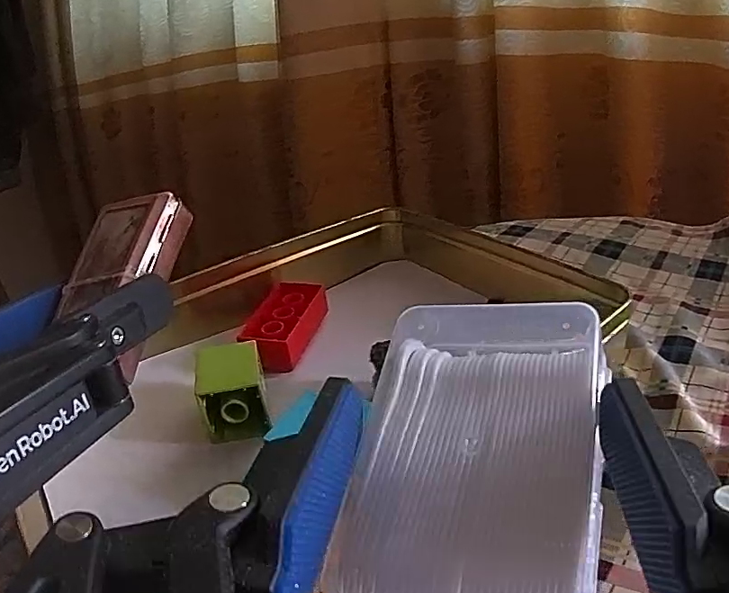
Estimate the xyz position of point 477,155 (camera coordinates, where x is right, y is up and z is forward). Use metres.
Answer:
(0.154, 0.195, 0.736)

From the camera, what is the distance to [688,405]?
0.237 metres

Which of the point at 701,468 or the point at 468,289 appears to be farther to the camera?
the point at 468,289

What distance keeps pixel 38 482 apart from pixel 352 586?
6.8 centimetres

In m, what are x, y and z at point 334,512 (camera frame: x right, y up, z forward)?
(-0.007, -0.039, 0.096)

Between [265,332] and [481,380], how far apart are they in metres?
0.194

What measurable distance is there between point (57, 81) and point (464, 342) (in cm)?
159.5

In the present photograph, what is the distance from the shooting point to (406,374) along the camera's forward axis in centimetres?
13.2

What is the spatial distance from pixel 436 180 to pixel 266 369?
0.582 meters

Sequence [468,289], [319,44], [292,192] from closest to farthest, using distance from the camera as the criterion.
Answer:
[468,289], [319,44], [292,192]

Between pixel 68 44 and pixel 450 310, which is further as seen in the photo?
pixel 68 44

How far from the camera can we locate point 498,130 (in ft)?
2.310

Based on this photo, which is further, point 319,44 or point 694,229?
point 319,44

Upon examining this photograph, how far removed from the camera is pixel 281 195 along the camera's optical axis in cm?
98.2

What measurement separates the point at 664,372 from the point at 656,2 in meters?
0.506

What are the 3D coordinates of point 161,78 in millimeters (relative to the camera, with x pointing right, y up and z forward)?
(-455, 448, 1070)

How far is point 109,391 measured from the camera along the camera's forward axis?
0.120m

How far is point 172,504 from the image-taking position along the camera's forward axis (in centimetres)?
22.3

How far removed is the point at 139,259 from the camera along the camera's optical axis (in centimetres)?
18.8

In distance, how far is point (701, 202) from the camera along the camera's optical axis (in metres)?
0.592

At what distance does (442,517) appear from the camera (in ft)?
0.342

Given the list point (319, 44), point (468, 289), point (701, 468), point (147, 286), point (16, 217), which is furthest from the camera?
point (16, 217)

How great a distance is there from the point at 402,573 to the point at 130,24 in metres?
1.334
